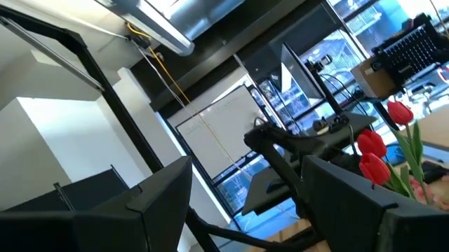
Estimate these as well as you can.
- Robot, how far forward along the gripper's pointing direction is the long leaf near 417,171 from your fingertips?
A: 35 cm
B: 17 cm
C: 12 cm
D: 25 cm
- D
- Could you work out how far sideways the hand must move to line up with the long leaf near 417,171?
A: 32 cm to the right
B: 32 cm to the left
- A
- Vertical misalignment, gripper frame, to the long leaf near 417,171: how much and which way?
A: 16 cm up
B: 16 cm down
- B
